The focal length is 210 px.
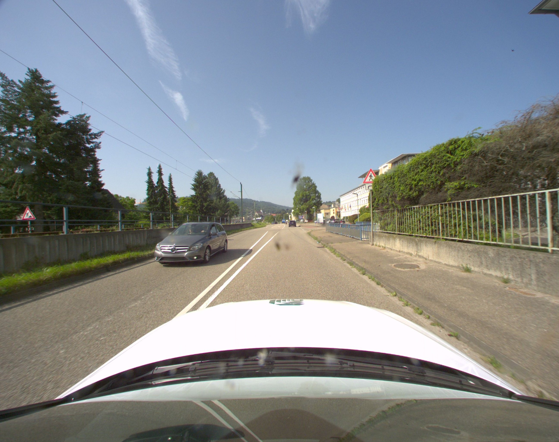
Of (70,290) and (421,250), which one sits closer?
(70,290)

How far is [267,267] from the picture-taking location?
23.3 ft

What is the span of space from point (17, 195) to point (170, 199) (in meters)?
26.4

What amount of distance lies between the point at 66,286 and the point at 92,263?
1.21 m

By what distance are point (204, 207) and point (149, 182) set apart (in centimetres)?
1899

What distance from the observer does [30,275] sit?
516 centimetres

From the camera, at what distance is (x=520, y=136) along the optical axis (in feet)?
13.1

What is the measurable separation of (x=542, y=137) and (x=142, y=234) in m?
14.0

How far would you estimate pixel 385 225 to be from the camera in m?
9.76

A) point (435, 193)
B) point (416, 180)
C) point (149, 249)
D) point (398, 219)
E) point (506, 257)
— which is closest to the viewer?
point (506, 257)

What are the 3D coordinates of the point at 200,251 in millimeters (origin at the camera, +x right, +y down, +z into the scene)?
(-3213, 1188, 8054)

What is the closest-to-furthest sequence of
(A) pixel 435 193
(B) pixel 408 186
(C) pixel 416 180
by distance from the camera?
1. (A) pixel 435 193
2. (C) pixel 416 180
3. (B) pixel 408 186

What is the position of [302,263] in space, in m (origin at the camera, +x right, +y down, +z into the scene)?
(0.69, 1.59, 7.64)

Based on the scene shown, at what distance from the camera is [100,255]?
27.1 ft

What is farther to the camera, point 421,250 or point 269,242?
point 269,242

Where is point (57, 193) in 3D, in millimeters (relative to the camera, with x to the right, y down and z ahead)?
(-23446, -2632, 21665)

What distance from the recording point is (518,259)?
3958mm

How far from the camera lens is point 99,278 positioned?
6.05 meters

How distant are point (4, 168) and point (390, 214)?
31527mm

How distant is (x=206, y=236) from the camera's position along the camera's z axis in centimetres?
878

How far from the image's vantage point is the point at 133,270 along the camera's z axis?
6.93 meters

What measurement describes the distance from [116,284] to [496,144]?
9.46 meters

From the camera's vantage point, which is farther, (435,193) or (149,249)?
(149,249)
